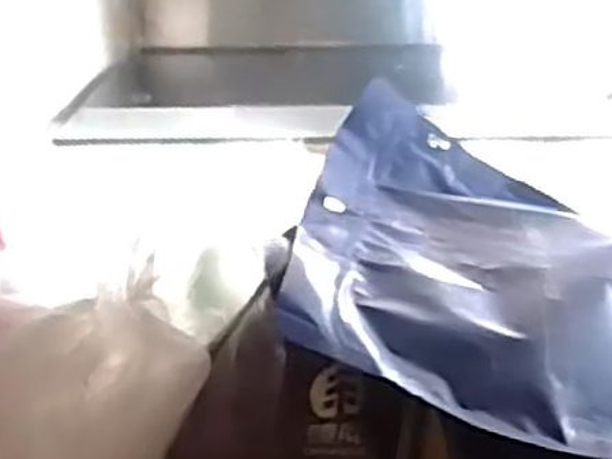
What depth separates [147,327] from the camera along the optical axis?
334 mm

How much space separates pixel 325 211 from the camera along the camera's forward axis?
13.70 inches

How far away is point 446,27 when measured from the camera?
35.64 inches

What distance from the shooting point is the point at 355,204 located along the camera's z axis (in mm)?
366

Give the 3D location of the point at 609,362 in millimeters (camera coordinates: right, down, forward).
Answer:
(96, 42, 303)

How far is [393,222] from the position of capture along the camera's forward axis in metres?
0.362

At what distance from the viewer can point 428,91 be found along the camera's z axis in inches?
36.33

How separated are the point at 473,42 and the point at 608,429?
0.660m

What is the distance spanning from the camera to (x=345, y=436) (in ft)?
0.981

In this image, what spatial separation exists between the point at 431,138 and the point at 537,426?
209 mm

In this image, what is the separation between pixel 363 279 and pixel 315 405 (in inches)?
1.59

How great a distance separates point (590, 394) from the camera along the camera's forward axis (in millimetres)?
287

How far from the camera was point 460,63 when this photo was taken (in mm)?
909

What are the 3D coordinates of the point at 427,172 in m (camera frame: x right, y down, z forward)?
(0.054, -0.025, 0.434)

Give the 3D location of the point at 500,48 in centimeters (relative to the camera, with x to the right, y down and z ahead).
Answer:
(17.6, -16.2, 88.4)

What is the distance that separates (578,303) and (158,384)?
14.4cm

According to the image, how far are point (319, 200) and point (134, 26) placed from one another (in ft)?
2.104

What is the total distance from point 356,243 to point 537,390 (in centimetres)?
8.4
